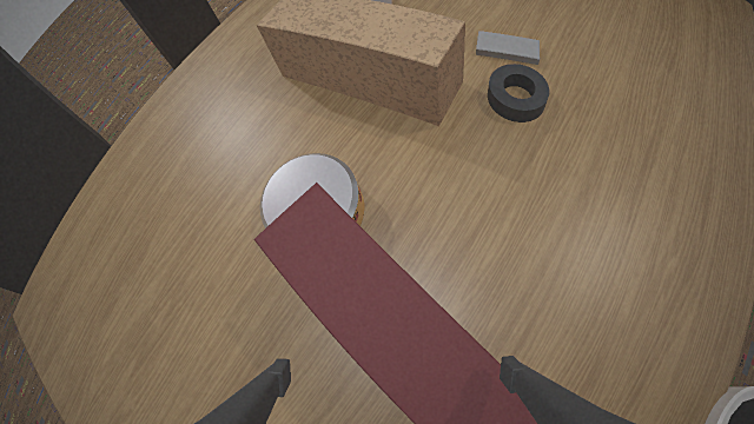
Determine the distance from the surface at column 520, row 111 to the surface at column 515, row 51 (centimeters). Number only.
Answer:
8.9
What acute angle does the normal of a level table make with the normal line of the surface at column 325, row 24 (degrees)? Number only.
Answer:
0
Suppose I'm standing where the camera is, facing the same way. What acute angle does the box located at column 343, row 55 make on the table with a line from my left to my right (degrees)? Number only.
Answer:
28
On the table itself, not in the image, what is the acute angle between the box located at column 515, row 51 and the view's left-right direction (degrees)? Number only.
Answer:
14
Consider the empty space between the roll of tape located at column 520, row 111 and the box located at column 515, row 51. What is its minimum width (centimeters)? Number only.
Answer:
2.3
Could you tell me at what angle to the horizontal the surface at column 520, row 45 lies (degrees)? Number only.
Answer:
0
